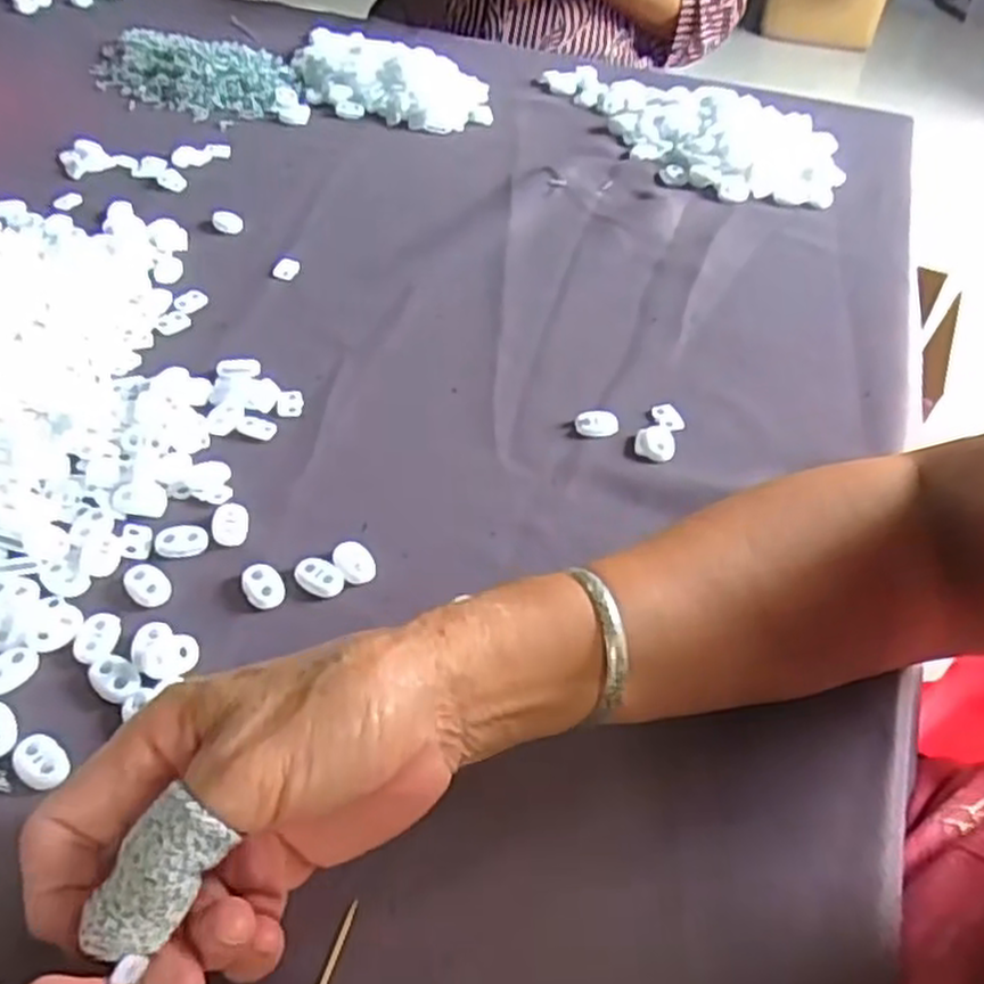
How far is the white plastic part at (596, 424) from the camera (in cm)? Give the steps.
Endpoints: (573, 424), (619, 424)
Actual size: about 2.4 cm
Apparent size = 619 - 573 = 46 px
Focal length: about 880 px
Depth = focal length * actual size / apparent size = 880 * 2.4 / 46 = 45.9 cm
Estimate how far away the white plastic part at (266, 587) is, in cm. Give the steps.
Endpoints: (263, 563), (263, 611)
Actual size: about 2.0 cm
Apparent size = 611 - 563 = 48 px
Depth = focal length * actual size / apparent size = 880 * 2.0 / 48 = 36.7 cm
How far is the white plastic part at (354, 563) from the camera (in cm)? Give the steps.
Endpoints: (341, 543), (369, 582)
Actual size: about 2.2 cm
Apparent size = sqrt((369 - 341)^2 + (582 - 543)^2) = 48 px
Depth = focal length * actual size / apparent size = 880 * 2.2 / 48 = 40.3 cm
